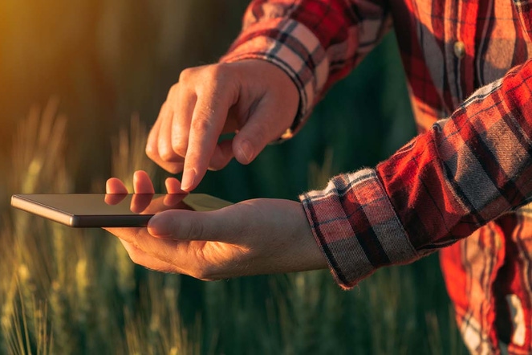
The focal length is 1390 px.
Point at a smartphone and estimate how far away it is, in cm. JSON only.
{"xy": [111, 206], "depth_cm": 97.9}
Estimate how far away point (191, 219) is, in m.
0.898
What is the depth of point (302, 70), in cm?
112.2
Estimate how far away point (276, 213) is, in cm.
93.3
